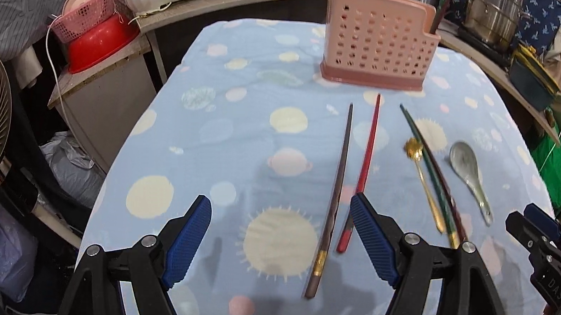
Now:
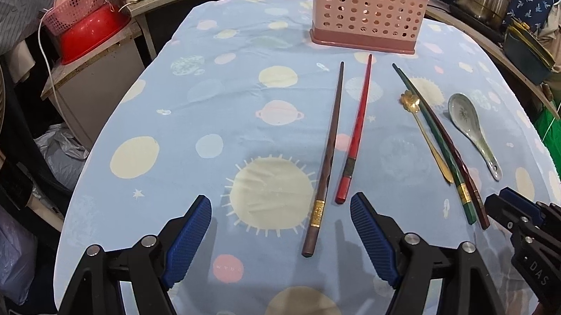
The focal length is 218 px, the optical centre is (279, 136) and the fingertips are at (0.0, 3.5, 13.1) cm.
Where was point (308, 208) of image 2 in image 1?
[312, 257]
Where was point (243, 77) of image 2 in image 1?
[254, 119]
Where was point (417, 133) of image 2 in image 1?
[417, 183]
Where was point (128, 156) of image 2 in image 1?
[143, 195]
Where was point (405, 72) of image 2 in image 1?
[411, 114]
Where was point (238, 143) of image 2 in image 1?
[250, 192]
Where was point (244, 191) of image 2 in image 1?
[255, 240]
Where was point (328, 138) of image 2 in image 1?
[333, 189]
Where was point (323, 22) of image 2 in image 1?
[335, 59]
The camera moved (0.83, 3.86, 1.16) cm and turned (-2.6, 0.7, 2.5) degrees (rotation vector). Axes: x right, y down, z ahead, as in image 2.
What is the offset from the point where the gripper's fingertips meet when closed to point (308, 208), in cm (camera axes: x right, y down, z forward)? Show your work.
Match in image 1: (312, 257)
Lens distortion: too large to triangulate
Estimated depth: about 14.9 cm
Right of the camera: about 2.1 cm
Down from the camera: about 5.1 cm
From the fingertips = (right, down, depth) - fingertips = (2.1, 5.1, 14.9) - (0.0, 3.5, 13.1) = (2.1, 1.6, 1.8) cm
Between the fingers? no
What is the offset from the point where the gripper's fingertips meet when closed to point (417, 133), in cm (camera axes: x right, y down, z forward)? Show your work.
Match in image 1: (417, 183)
Lens distortion: too large to triangulate
Estimated depth: about 19.4 cm
Right of the camera: about 14.4 cm
Down from the camera: about -0.3 cm
From the fingertips = (right, down, depth) - fingertips = (14.4, -0.3, 19.4) - (0.0, 3.5, 13.1) = (14.4, -3.8, 6.3) cm
Between the fingers? no
